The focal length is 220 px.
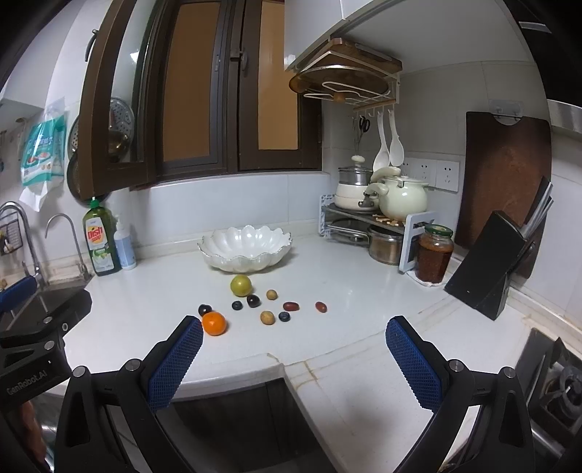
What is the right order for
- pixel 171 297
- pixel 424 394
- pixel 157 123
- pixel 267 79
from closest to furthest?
1. pixel 424 394
2. pixel 171 297
3. pixel 157 123
4. pixel 267 79

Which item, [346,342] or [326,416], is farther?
[346,342]

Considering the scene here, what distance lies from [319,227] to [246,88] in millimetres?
618

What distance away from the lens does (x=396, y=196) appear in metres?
0.56

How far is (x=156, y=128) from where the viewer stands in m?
0.66

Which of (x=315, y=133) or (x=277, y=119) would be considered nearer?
(x=277, y=119)

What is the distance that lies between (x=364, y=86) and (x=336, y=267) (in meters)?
0.57

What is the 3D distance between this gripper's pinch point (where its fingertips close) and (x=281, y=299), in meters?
0.35

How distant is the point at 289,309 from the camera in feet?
1.42

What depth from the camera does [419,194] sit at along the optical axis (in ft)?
1.80

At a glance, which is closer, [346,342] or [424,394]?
[424,394]

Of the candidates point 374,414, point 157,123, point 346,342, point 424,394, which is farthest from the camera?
point 157,123

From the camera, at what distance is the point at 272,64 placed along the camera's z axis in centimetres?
68.1

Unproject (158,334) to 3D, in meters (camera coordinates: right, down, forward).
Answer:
(-0.252, 0.157, 0.340)

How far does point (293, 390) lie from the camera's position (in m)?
0.26

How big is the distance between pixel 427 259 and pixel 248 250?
1.744 ft

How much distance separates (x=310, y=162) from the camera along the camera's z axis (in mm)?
878

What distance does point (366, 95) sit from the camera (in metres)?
0.56

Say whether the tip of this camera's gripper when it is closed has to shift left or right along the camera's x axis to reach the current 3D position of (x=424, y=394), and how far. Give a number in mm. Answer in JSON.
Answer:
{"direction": "right", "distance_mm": 51}

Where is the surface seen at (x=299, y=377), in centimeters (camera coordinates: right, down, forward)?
(0.7, 18.0, 28.1)

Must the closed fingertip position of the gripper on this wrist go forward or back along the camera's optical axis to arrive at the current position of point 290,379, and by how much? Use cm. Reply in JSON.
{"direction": "forward", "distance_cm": 14.7}

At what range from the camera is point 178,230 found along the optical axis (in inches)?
27.93

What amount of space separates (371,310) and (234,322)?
0.27m

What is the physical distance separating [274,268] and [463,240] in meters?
0.55

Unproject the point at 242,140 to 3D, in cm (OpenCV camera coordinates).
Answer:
(-19.4, -40.3, 74.5)

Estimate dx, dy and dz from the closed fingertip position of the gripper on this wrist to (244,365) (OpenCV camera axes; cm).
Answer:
(-7.6, 13.7, 16.8)

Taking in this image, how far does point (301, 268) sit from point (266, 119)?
1.945 feet
